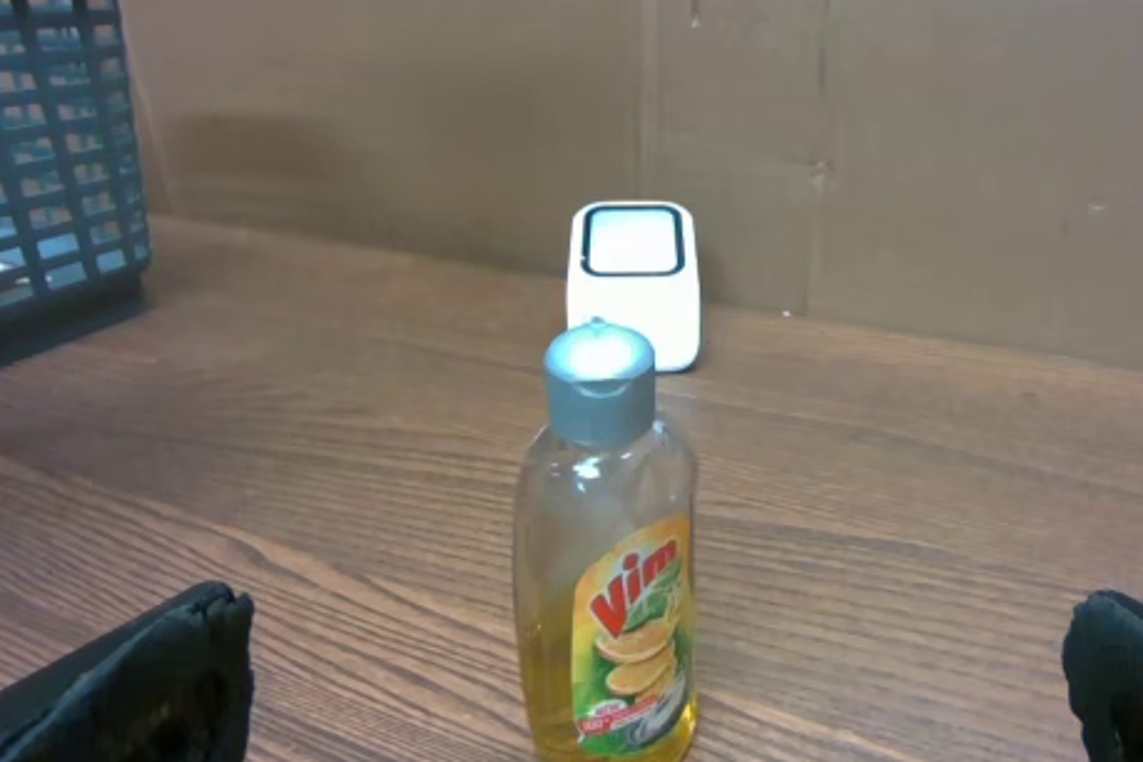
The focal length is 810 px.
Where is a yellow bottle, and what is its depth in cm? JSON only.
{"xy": [603, 531], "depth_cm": 22.9}
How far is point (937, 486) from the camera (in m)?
0.442
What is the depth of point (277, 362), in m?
0.574
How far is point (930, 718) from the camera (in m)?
0.305
